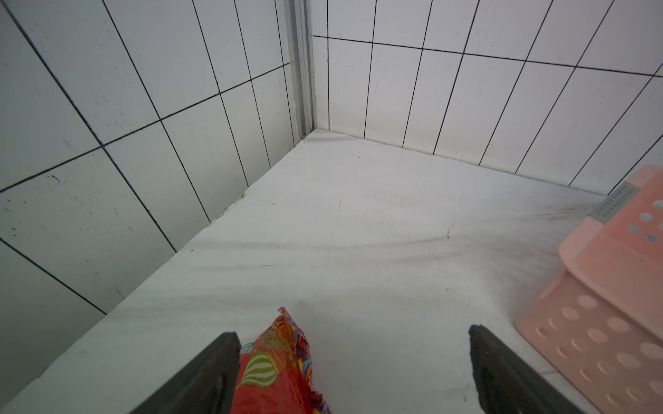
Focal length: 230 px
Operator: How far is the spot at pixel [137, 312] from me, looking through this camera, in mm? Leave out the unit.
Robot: 188
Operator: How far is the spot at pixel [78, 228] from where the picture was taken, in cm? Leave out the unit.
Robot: 21.6
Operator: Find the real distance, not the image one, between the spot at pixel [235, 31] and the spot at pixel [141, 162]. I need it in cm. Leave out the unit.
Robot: 20.1
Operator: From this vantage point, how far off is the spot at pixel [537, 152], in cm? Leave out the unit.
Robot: 33.4
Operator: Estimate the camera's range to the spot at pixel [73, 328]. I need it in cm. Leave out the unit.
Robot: 18.7
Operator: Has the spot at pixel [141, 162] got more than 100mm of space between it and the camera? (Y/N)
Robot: Y
